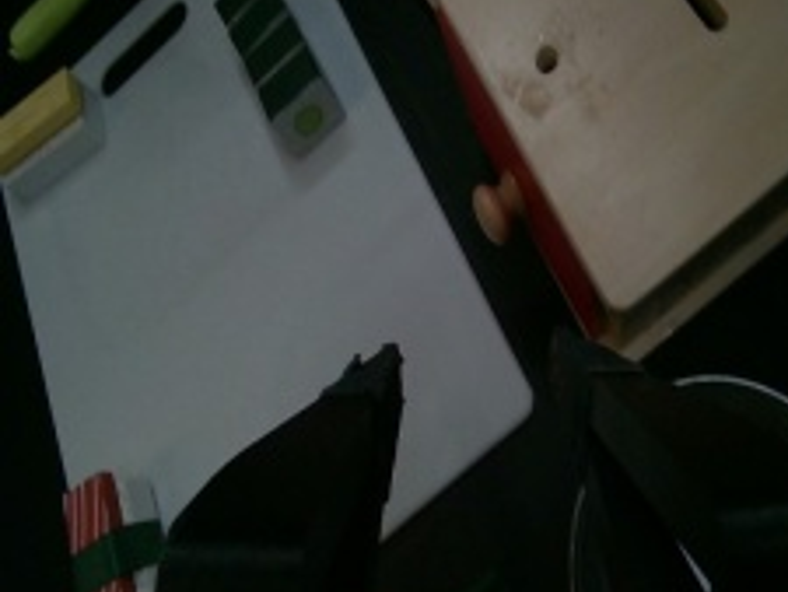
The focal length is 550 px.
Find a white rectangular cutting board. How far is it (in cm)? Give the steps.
Location: (194, 285)
Edge pixels: (40, 351), (415, 163)
Apparent size = sqrt((415 - 40)^2 + (351 - 163)^2) = 419 px
Actual size: about 26.0 cm
Depth = focal length * actual size / apparent size = 550 * 26.0 / 419 = 34.1 cm
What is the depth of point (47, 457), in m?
0.331
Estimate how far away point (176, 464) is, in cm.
30.9
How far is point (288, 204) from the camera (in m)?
0.327
